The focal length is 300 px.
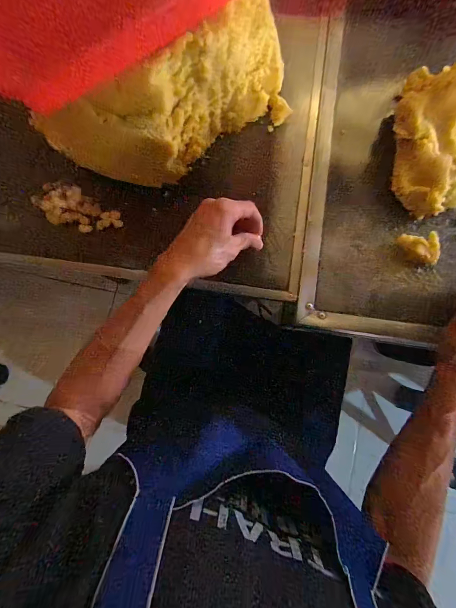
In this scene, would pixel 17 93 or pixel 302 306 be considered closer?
pixel 17 93

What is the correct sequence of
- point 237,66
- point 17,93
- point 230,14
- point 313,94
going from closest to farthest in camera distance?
point 17,93, point 230,14, point 237,66, point 313,94

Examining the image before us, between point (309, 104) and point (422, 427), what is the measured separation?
0.489 metres

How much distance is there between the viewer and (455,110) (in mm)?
370

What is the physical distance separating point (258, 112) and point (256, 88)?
0.109 feet

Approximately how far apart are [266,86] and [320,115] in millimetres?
91

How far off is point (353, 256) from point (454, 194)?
16.0cm

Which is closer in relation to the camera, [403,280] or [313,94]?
[403,280]

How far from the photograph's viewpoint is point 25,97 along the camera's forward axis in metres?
0.297

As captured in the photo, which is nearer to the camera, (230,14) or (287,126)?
(230,14)

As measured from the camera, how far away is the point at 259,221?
38.6 cm

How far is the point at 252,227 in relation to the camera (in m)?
0.380

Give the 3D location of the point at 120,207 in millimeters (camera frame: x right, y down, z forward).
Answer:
(-161, -145, 448)

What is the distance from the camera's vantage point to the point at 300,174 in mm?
447

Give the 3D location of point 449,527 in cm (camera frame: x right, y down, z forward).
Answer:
(104.1, 105.3, 141.2)

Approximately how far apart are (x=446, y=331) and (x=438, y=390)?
0.075 metres

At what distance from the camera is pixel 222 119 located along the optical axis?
0.446m

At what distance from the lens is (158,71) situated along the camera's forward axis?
325mm

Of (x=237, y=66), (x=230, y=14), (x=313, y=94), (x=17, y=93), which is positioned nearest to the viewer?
(x=17, y=93)

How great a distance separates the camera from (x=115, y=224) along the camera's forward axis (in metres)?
0.454

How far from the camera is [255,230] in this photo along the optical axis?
38.5 centimetres

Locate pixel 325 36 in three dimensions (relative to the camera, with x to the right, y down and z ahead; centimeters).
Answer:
(15.3, -42.0, 47.2)

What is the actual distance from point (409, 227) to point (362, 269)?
0.281ft
